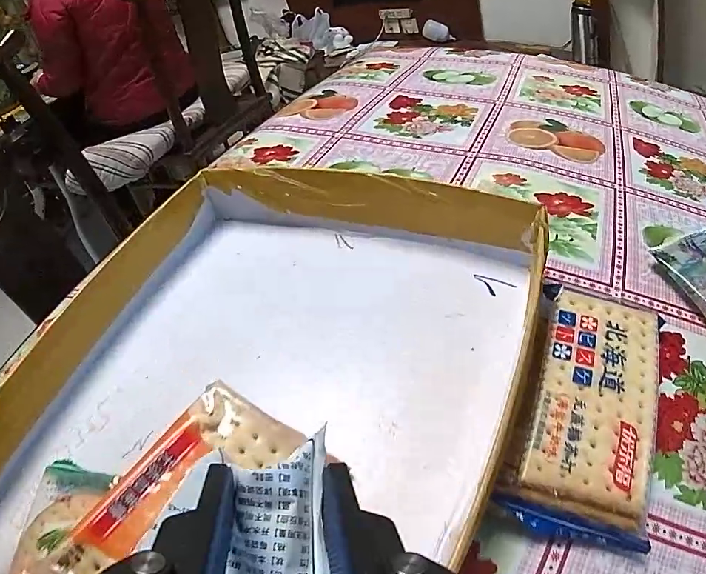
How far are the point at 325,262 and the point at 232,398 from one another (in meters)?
0.12

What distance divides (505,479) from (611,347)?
0.08 metres

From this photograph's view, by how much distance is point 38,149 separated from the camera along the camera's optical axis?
47.25 inches

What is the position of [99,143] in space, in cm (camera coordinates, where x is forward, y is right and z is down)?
(119.6, -74.4, -47.4)

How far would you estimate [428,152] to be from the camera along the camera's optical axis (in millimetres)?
356

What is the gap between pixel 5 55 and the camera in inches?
17.70

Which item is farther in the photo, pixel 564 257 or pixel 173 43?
pixel 173 43

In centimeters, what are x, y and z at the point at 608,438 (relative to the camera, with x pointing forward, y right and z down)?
(14.8, 10.0, 5.1)

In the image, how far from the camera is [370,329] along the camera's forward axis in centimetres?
22.4

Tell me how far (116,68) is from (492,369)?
125.7cm

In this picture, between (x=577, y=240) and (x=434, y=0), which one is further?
(x=434, y=0)

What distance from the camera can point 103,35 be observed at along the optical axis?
95.6 centimetres

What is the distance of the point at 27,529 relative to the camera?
14.4cm

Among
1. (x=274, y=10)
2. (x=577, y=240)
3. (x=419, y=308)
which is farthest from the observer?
(x=274, y=10)

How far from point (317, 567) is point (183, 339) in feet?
0.57

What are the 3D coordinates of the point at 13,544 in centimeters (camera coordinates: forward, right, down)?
(15.3, -16.7, 12.4)

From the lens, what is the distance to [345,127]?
40.7cm

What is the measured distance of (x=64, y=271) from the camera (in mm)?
552

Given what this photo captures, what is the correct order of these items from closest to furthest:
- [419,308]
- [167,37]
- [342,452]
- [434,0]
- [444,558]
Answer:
[444,558] < [342,452] < [419,308] < [167,37] < [434,0]

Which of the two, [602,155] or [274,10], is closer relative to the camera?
[602,155]

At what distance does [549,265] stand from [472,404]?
0.11 meters

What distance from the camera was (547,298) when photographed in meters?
0.20

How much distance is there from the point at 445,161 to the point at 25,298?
0.54 m
